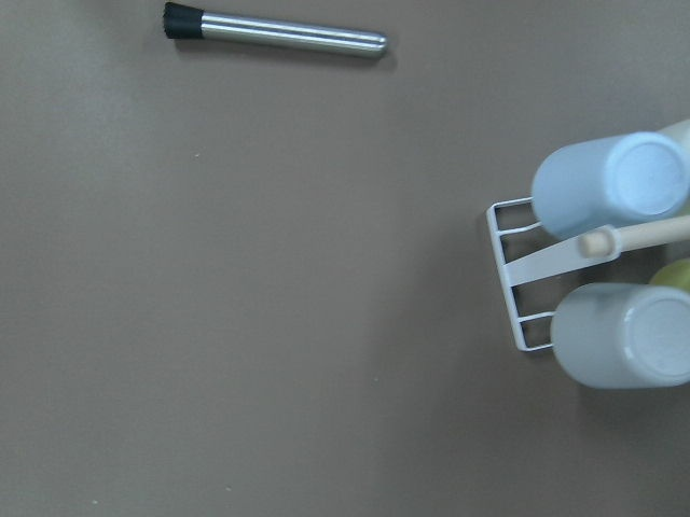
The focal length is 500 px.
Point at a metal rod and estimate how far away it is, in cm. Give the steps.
Location: (275, 30)
Edge pixels: (163, 19), (386, 52)
Size in pixels = sqrt((386 - 163)^2 + (52 - 19)^2) = 225 px
Actual size: about 20.5 cm
Distance = focal length * actual size / size in pixels = 500 * 20.5 / 225 = 45.6 cm
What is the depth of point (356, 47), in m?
0.466
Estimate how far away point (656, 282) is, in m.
0.348
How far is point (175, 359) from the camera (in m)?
0.428
